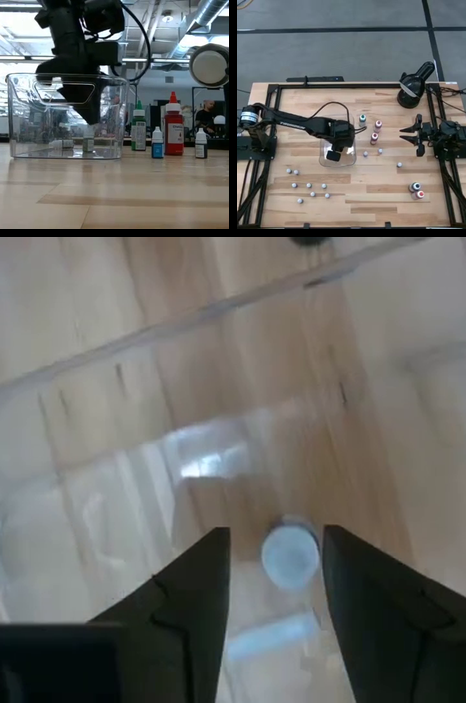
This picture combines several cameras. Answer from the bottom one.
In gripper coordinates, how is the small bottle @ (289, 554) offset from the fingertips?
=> Right by 0.6 cm, down by 2.1 cm, forward by 3.2 cm
